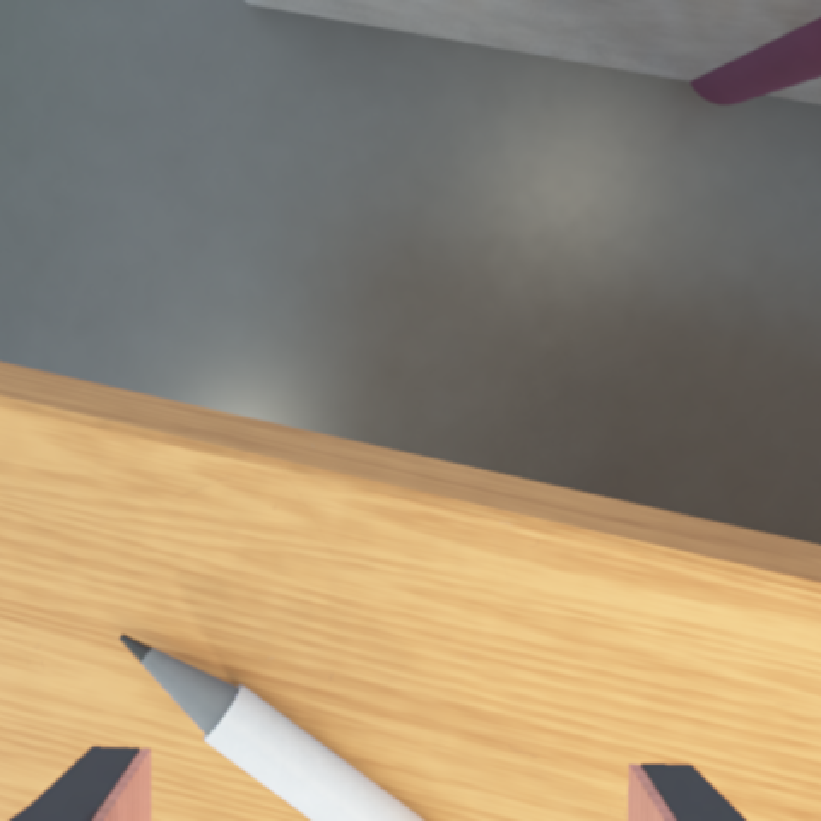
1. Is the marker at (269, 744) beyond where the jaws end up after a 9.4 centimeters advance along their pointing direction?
No.
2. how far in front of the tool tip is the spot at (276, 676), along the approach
8.2 centimeters.
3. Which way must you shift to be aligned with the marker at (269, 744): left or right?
Left.
